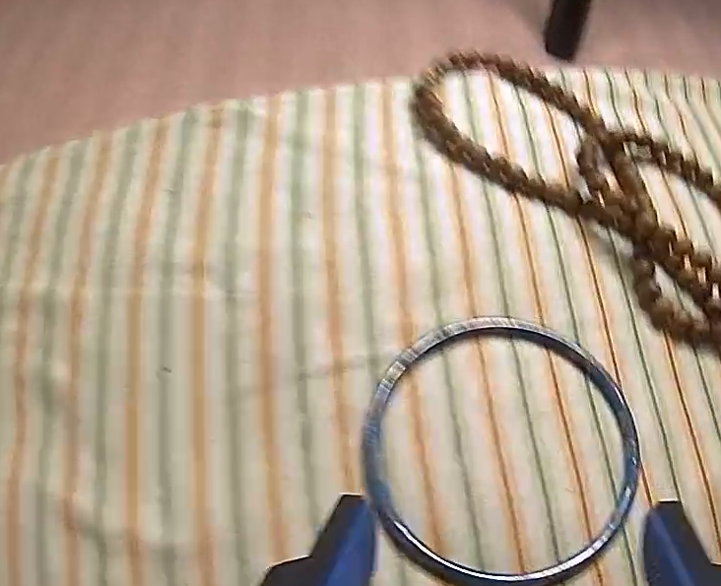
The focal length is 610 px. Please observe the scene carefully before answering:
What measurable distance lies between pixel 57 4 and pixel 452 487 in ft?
0.884

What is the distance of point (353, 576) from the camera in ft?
0.325

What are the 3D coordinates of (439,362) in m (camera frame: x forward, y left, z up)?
(0.155, -0.020, -0.018)

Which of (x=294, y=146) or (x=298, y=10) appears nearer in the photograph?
(x=294, y=146)

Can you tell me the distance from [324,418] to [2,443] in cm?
9.2

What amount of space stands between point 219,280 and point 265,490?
0.059m

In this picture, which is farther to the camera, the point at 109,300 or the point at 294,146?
the point at 294,146

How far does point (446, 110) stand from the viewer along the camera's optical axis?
0.650 feet

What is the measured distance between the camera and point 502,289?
0.545 feet

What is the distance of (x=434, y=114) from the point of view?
0.190 m

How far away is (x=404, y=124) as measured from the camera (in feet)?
0.637

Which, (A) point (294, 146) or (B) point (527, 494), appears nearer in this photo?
(B) point (527, 494)

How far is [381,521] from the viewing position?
5.36 inches

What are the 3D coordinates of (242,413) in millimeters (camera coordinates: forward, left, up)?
(148, 30, -29)

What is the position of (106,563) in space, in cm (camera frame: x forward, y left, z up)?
(13.0, 6.6, -6.2)

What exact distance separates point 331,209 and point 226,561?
0.100m

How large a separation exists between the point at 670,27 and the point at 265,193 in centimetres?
20.7

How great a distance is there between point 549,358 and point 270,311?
76 millimetres

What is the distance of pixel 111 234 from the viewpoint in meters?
0.173

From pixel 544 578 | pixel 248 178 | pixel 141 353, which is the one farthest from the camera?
pixel 248 178

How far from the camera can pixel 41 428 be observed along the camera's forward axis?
145mm

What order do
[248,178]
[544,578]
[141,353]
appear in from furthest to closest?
[248,178] → [141,353] → [544,578]

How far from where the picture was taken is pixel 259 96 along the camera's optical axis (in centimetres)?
20.4
